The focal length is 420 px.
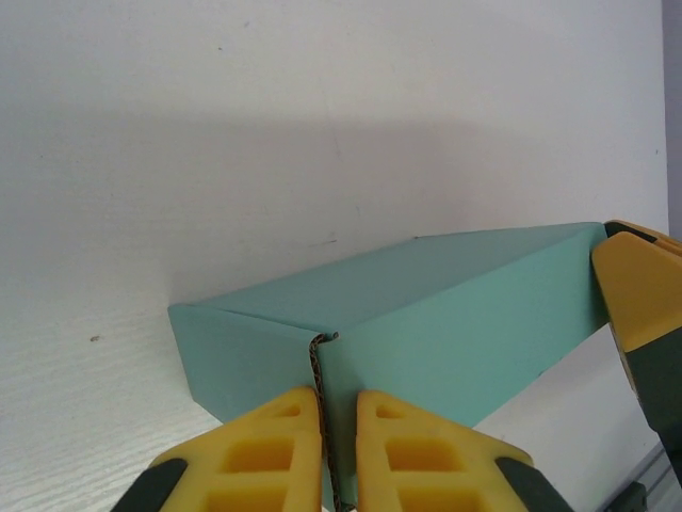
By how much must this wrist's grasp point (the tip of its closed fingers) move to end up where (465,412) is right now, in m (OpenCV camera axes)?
(0.032, 0.007, 0.017)

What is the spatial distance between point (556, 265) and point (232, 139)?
5.11 inches

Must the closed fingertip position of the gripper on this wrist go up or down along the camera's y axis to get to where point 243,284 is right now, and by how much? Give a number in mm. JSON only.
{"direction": "up", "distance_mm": 23}

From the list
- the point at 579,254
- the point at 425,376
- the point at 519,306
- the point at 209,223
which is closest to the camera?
the point at 425,376

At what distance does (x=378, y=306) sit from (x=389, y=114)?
5.95 inches

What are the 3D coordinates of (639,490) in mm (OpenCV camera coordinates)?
(298, 230, 407)

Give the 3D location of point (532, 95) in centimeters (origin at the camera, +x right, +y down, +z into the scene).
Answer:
(14.3, -11.7, 30.3)

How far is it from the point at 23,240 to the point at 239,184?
7.6 cm

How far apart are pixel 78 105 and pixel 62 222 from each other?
1.57 inches

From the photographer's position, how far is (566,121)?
0.332 meters

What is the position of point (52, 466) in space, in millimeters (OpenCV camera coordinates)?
(-94, 69, 136)

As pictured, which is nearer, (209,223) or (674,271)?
(674,271)

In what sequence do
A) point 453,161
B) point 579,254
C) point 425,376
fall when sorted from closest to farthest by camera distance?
1. point 425,376
2. point 579,254
3. point 453,161

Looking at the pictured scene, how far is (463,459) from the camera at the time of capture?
64 millimetres

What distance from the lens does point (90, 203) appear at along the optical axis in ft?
0.465

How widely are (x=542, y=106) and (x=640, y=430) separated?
35.6 cm

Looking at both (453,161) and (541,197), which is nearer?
(453,161)

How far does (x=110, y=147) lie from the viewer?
5.71 inches

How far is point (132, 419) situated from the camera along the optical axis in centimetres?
15.0

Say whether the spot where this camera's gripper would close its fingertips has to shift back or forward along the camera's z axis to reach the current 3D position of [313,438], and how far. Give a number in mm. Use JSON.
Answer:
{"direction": "back", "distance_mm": 23}

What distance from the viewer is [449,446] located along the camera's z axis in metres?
0.069

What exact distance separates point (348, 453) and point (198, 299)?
0.328 ft

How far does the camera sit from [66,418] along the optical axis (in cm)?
13.8

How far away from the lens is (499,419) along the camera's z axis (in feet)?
0.931

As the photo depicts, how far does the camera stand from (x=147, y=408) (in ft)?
0.503

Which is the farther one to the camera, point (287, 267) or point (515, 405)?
point (515, 405)

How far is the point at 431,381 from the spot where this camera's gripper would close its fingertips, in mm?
22
